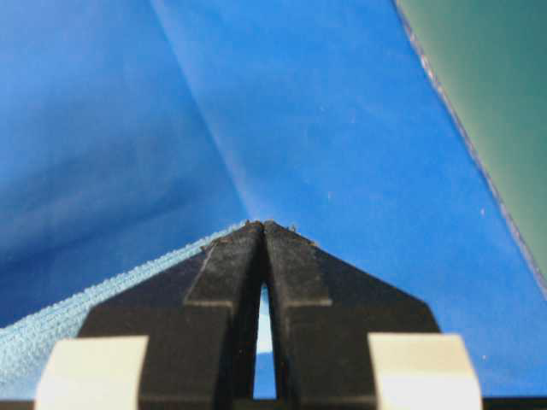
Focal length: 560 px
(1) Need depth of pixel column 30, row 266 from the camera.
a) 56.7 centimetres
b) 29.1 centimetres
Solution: b
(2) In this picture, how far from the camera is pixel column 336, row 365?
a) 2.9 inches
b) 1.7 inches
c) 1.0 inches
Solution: a
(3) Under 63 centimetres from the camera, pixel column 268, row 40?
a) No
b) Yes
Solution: b
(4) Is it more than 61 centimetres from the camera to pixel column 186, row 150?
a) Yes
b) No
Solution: b
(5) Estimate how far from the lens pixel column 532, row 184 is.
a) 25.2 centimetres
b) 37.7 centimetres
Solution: b
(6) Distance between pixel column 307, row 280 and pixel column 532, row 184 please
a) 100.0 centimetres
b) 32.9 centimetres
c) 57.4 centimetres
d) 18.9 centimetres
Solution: b
